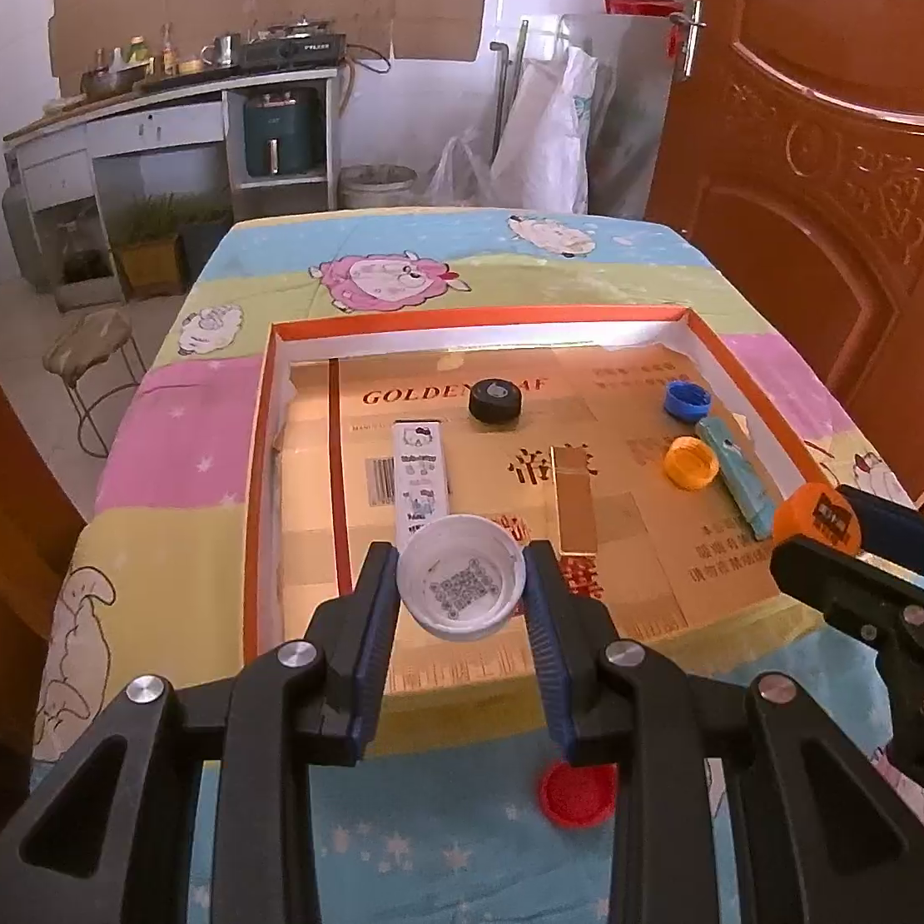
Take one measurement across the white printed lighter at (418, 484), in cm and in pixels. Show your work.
Physical size ~ 2.5 cm
Edge pixels: (394, 485), (447, 484)
Size in the image = sqrt((447 - 394)**2 + (485 - 484)**2) = 53 px
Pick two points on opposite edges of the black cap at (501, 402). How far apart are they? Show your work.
Physical size ~ 2.9 cm
Edge pixels: (468, 402), (521, 402)
Size in the image = 521 - 468 = 53 px
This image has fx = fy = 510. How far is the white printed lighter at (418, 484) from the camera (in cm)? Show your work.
Depth = focal length * physical size / size in the image = 510 * 2.5 / 53 = 24.1 cm
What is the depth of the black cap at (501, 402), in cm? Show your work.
Depth = focal length * physical size / size in the image = 510 * 2.9 / 53 = 27.9 cm
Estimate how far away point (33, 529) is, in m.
0.18
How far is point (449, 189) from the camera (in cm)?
119.0
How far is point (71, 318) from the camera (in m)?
1.47
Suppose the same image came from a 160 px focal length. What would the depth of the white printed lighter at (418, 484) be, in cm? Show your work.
Depth = focal length * physical size / size in the image = 160 * 2.5 / 53 = 7.5 cm
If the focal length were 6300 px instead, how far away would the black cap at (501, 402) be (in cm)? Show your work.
Depth = focal length * physical size / size in the image = 6300 * 2.9 / 53 = 344.7 cm
